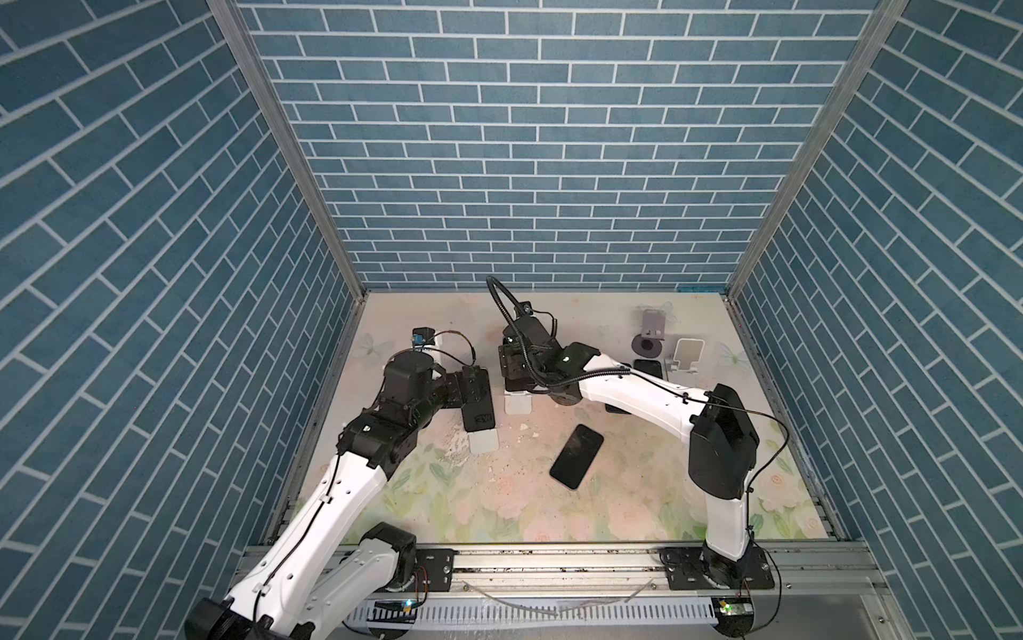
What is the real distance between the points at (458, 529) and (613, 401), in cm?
45.8
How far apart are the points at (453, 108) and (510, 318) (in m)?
0.533
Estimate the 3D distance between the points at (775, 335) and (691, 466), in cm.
74.1
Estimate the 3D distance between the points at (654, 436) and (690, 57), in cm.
81.6
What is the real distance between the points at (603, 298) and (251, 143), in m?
0.959
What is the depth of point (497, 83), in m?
0.820
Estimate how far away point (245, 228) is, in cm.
78.2
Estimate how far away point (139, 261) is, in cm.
56.4
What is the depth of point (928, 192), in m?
0.658
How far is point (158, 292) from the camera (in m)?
0.598
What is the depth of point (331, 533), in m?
0.452
